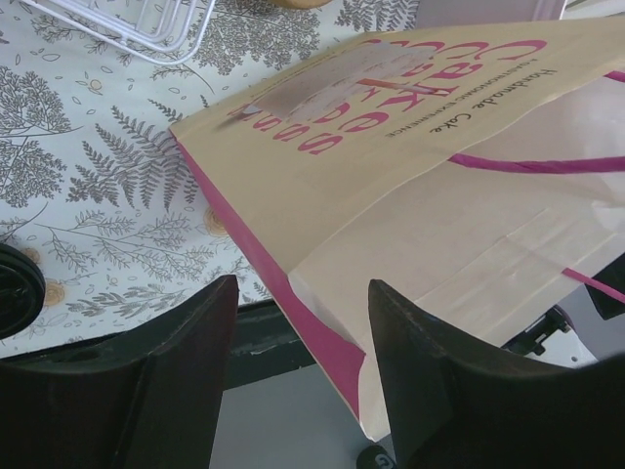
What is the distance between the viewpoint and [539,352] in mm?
487

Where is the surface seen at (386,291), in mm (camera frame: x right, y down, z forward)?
(26, 17, 124)

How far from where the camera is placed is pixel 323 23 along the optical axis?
349 millimetres

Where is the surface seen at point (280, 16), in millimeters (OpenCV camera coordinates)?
(-21, -193, 330)

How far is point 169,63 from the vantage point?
309mm

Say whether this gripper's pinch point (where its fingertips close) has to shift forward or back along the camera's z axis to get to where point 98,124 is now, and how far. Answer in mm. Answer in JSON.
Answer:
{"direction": "forward", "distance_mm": 158}

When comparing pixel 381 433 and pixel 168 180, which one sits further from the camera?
pixel 168 180

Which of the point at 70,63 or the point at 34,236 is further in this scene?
the point at 34,236

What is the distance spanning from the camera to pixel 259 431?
1.875 feet

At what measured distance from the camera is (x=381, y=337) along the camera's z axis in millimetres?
121

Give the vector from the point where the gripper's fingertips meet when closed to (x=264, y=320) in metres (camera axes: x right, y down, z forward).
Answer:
(-0.050, 0.085, 0.330)

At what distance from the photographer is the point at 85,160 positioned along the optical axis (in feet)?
1.034

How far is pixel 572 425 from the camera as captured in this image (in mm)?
41

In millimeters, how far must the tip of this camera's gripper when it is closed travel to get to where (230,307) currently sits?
29

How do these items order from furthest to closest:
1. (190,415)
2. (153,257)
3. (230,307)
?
(153,257) → (230,307) → (190,415)

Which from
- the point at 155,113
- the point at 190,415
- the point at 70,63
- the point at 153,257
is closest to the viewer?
the point at 190,415

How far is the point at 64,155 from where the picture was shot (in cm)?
30.7

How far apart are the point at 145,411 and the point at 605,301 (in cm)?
35.0

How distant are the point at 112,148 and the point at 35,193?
7.2cm

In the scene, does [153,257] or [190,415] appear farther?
[153,257]

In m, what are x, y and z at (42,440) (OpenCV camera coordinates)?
(-0.031, 0.024, 0.045)

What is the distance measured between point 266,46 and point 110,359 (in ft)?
1.079

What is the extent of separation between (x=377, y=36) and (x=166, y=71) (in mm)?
188

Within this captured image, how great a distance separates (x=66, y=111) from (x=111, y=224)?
101mm

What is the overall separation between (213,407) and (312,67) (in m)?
0.291

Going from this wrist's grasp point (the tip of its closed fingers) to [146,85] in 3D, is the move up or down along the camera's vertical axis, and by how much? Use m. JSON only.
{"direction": "up", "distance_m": 0.143}

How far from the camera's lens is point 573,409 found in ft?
0.132
